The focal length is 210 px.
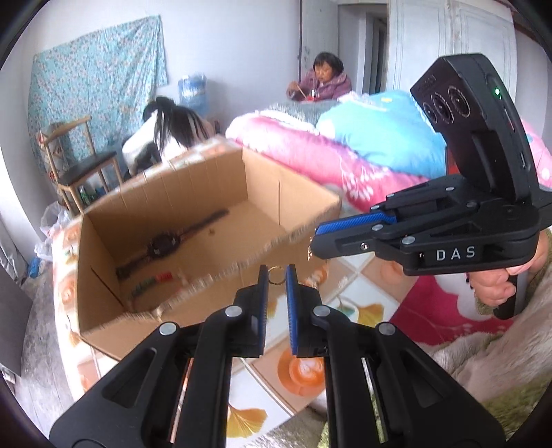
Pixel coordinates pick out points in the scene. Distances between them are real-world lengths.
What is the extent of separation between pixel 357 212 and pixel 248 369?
32.5 cm

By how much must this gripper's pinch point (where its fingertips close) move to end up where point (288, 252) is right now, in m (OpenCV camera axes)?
(0.011, -0.002, 0.077)

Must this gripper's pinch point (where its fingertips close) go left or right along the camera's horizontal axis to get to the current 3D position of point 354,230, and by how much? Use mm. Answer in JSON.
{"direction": "right", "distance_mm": 47}

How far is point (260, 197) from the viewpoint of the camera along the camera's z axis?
381 mm

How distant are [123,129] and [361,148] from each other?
1844 mm

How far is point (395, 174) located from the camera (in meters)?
0.44

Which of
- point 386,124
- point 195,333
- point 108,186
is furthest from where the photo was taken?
point 108,186

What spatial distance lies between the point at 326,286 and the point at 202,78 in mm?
1817

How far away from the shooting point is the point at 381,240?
0.345 feet

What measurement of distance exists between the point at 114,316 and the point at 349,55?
367.3 centimetres

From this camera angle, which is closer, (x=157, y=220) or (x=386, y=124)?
(x=157, y=220)

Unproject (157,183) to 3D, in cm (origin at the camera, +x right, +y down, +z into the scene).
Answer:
(-18.9, -5.7, 29.3)

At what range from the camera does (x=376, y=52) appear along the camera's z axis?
2276 millimetres

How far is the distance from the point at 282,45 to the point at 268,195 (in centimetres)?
242.2

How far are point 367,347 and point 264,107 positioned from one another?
8.287 feet

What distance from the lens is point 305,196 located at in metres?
0.28

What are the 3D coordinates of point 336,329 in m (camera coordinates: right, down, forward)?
(0.021, 0.040, 0.067)

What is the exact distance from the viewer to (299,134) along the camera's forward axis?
63.6 centimetres

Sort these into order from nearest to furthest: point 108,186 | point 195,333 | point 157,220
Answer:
point 195,333, point 157,220, point 108,186

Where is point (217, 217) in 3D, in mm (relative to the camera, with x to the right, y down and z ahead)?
(-110, -5, 377)

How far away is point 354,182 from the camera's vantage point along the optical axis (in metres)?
0.46

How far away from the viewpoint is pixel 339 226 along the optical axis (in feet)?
0.47

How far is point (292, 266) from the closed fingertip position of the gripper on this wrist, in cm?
1.9

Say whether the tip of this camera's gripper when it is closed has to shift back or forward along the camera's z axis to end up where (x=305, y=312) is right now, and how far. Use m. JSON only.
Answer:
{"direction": "back", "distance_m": 0.051}

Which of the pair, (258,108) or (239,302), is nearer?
(239,302)

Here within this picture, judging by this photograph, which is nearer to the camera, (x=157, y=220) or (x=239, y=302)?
(x=239, y=302)

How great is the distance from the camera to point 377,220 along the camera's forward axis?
0.409 feet
